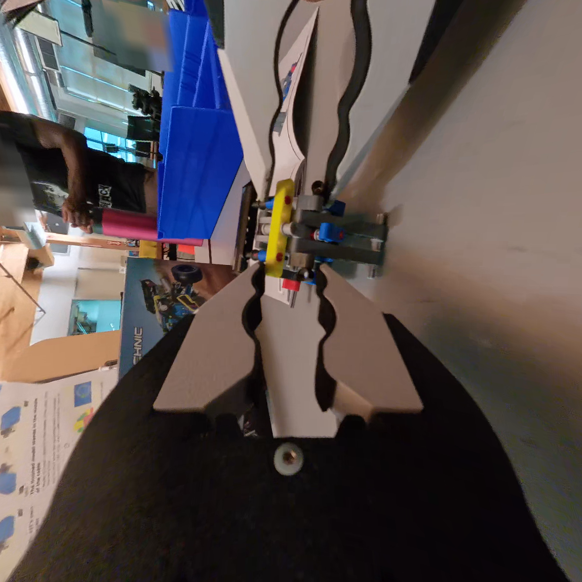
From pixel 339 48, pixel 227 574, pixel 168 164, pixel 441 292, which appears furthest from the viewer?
pixel 168 164

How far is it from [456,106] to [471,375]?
12.5 cm

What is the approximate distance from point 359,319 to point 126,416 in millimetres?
77

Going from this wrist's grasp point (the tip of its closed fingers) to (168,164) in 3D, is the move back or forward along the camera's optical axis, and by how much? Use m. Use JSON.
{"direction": "forward", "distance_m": 0.187}

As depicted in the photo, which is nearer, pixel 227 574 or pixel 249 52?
pixel 227 574

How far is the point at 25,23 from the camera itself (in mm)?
2291

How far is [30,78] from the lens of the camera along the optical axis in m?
4.29

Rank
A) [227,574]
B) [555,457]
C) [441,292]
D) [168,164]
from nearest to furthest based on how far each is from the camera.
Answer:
[227,574], [555,457], [441,292], [168,164]

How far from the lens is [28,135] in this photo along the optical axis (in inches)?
37.36

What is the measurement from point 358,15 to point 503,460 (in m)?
0.15

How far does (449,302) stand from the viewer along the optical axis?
0.382ft

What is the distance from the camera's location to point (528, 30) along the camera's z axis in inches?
3.71

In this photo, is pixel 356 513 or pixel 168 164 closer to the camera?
pixel 356 513

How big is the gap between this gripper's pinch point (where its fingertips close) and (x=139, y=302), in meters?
0.21

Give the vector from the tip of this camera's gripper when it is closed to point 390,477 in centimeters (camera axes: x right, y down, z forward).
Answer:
(1.9, 5.1, -10.5)

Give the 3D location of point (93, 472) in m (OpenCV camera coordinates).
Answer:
(-0.041, 0.038, 0.051)

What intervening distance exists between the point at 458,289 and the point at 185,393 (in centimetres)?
12.0

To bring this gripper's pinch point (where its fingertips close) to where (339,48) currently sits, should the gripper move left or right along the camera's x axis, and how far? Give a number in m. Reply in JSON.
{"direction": "right", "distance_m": 0.037}

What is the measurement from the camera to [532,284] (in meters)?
0.09

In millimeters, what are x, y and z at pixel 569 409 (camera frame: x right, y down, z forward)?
(95, 40, 83)

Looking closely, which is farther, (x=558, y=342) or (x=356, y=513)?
(x=558, y=342)

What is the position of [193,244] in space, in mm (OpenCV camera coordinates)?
(-241, -116, 603)

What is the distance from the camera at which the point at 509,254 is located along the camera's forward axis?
98 millimetres

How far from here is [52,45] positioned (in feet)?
14.66

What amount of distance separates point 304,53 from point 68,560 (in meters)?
0.31

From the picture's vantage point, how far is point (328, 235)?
0.13 metres

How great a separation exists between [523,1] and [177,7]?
112.4 cm
